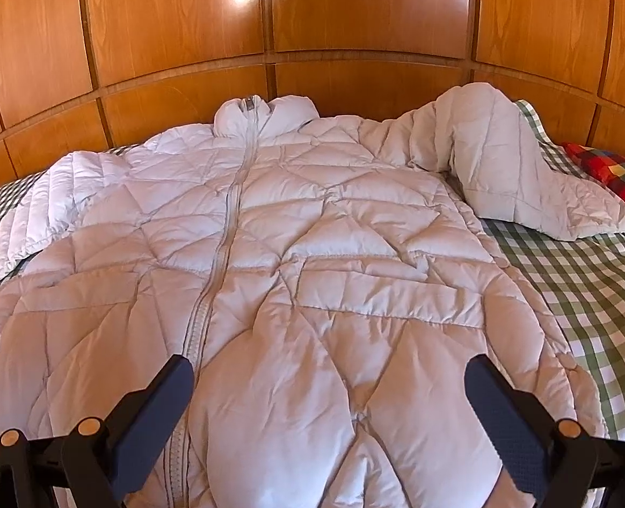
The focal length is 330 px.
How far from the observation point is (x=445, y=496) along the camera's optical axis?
0.125 metres

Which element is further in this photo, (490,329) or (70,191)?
(70,191)

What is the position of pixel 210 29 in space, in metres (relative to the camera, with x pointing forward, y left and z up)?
(0.528, 0.208, 0.449)

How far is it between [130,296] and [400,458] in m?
0.226

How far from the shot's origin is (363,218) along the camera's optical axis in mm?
308

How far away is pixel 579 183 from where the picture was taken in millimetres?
414

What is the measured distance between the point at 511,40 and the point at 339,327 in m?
0.740

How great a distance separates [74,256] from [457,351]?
14.35 inches

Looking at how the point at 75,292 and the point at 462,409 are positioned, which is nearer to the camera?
the point at 462,409

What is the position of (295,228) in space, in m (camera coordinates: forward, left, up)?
(0.305, 0.016, 0.024)

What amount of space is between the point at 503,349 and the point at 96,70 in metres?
0.860

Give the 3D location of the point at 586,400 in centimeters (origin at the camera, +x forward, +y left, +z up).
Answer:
(13.5, -16.6, -8.8)

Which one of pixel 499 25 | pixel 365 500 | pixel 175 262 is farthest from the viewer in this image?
pixel 499 25

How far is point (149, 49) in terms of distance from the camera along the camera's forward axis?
0.539 metres

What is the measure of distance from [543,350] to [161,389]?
220 millimetres

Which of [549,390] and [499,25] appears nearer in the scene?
[549,390]

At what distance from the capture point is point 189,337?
21.4 centimetres

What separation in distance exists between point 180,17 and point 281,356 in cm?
67.0

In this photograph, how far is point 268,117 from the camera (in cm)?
48.8

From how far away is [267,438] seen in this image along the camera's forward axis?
15.6 cm

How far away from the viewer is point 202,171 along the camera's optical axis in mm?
416

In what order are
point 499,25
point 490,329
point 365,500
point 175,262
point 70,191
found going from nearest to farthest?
point 365,500
point 490,329
point 175,262
point 70,191
point 499,25

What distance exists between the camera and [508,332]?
0.194 meters
